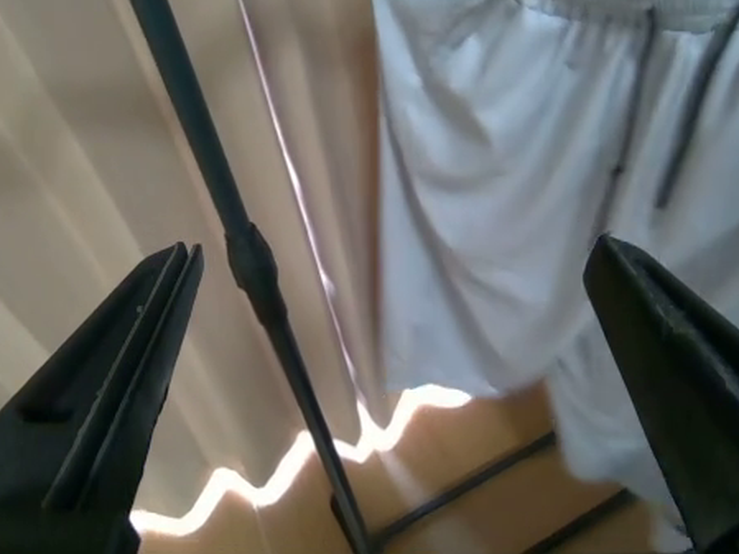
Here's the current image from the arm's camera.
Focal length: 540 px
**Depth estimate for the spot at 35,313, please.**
56.5 cm.

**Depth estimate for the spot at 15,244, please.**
50.8 cm.

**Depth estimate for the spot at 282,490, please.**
102.0 cm.

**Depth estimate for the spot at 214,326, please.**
70.1 cm.

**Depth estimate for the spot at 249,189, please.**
57.5 cm.

